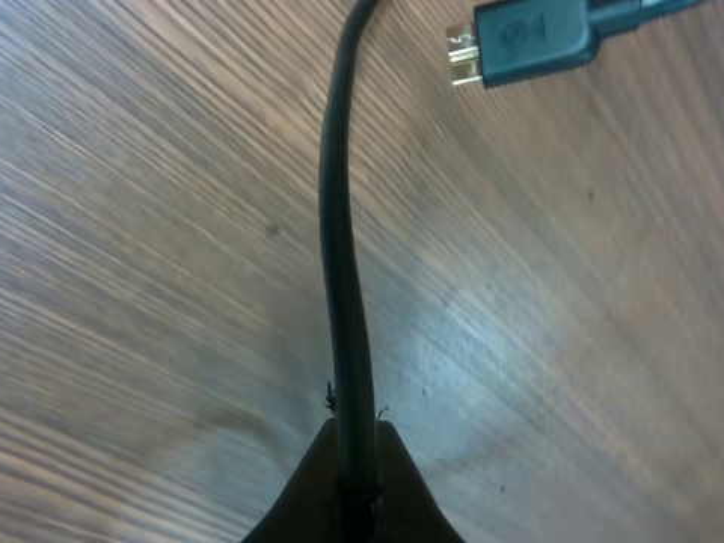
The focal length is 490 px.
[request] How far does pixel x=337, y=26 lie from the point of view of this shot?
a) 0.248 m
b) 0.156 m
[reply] b) 0.156 m
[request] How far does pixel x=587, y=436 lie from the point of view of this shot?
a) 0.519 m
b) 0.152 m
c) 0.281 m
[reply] c) 0.281 m
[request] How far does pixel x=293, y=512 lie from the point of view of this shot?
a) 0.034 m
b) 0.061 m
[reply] b) 0.061 m
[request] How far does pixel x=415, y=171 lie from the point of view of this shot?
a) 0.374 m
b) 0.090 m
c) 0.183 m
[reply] c) 0.183 m
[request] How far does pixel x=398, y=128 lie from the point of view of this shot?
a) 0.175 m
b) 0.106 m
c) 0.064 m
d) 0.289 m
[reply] a) 0.175 m
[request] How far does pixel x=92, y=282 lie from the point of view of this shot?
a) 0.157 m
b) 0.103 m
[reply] a) 0.157 m
